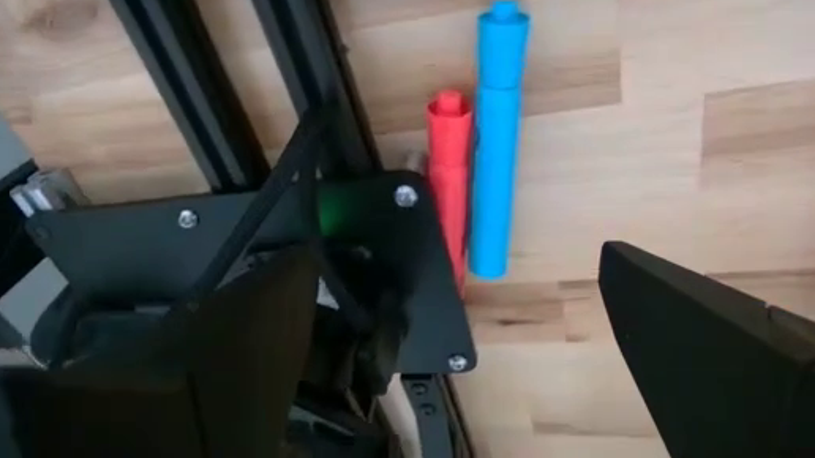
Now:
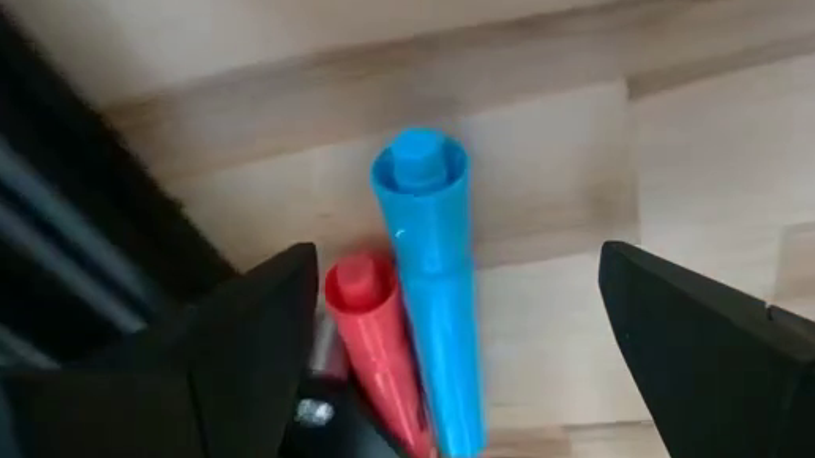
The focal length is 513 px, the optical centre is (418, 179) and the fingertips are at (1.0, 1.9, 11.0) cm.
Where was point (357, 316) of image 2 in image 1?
[448, 119]
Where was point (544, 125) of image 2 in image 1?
[571, 8]
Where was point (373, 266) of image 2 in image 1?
[460, 95]
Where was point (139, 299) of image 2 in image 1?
[320, 93]
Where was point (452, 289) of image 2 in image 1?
[510, 106]
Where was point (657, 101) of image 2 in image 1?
out of view
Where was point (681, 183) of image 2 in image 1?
[645, 56]
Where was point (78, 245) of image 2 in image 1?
[301, 47]
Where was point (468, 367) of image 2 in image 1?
[506, 188]
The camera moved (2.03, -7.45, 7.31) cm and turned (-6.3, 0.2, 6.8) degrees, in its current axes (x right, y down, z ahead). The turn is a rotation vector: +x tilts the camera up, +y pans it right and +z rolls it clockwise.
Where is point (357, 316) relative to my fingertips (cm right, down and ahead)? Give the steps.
In image 1: (448, 119)
Lens distortion: small
With the camera's turn undone = (448, 119) rotated by (6.3, -0.2, -6.8) degrees = (436, 58)
Disparity in y = 58 - 316 = -258 px
Pixels from centre = 58 - 179 = -121 px
Depth = (focal length * move down - pixels from centre * move ahead) / disparity = (513 * (-7.45) - (-121) * 7.31) / (-258) = (-3821.85 - (-884.51)) / (-258) = -2937.34 / (-258) = 11.4 cm
Right of the camera = (x - centre x) * depth / focal length = (357 - 418) * 11.4 / 513 = -1.4 cm
Down from the camera = (y - centre y) * depth / focal length = (316 - 179) * 11.4 / 513 = 3.0 cm
From the fingertips = (right, down, depth) - fingertips = (-1.4, 3.0, 11.4) - (1.0, 1.9, 11.0) = (-2.4, 1.1, 0.4) cm
If I closed now, would that point be between the fingertips? maybe
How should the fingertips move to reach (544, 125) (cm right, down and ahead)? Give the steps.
In image 1: (571, 8)
Lens distortion: small
With the camera's turn undone = (571, 8) rotated by (6.3, -0.2, -6.8) degrees = (550, -75)
Disparity in y = -75 - 125 = -200 px
Pixels from centre = -75 - 179 = -254 px
Depth = (focal length * move down - pixels from centre * move ahead) / disparity = (513 * (-7.45) - (-254) * 7.31) / (-200) = (-3821.85 - (-1856.74)) / (-200) = -1965.11 / (-200) = 9.8 cm
Right of the camera = (x - centre x) * depth / focal length = (544 - 418) * 9.8 / 513 = 2.4 cm
Down from the camera = (y - centre y) * depth / focal length = (125 - 179) * 9.8 / 513 = -1.0 cm
From the fingertips = (right, down, depth) - fingertips = (2.4, -1.0, 9.8) - (1.0, 1.9, 11.0) = (1.4, -2.9, -1.2) cm
If I closed now, would that point be between the fingertips? no
